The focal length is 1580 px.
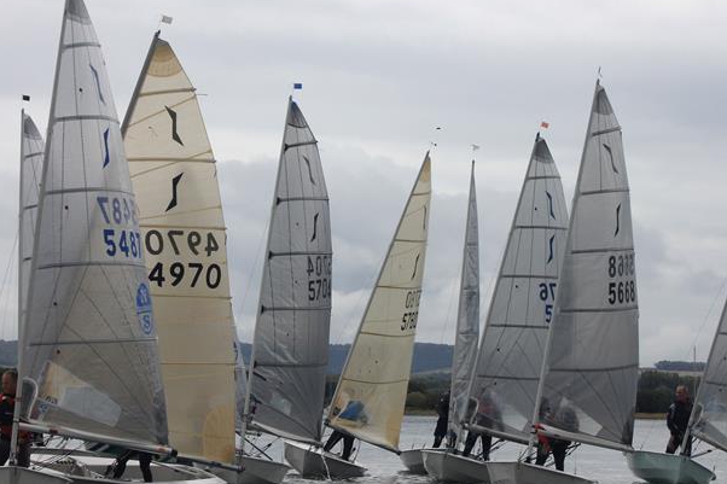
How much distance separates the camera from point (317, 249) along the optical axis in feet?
121

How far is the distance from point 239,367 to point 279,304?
23.0 ft

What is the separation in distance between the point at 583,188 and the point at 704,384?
26.4 feet

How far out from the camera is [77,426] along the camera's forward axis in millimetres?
24814

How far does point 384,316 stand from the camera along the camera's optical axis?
41.7m

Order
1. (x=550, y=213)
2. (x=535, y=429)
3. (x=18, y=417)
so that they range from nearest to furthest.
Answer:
(x=18, y=417)
(x=535, y=429)
(x=550, y=213)

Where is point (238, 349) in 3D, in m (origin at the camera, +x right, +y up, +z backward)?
(-3.37, -2.89, -42.60)

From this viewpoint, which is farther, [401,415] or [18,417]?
[401,415]

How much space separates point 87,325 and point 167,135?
19.2 feet

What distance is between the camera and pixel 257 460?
3330 cm

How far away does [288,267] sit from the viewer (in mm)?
36225

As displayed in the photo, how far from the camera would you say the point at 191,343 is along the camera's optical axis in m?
29.8

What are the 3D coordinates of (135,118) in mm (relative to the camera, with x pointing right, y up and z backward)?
(-4249, 2299, -29570)

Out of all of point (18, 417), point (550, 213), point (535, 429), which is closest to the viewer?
point (18, 417)

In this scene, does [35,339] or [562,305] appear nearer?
[35,339]

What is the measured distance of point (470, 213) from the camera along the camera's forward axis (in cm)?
4507

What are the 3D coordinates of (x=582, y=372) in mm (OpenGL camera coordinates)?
(4637, -2760, -33553)

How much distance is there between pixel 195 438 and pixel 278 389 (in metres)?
6.41

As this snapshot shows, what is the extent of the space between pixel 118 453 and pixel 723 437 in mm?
16350

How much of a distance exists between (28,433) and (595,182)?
14719mm

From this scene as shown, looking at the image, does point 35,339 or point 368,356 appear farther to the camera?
point 368,356

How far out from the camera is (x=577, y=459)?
195 ft

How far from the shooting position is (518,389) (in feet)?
124
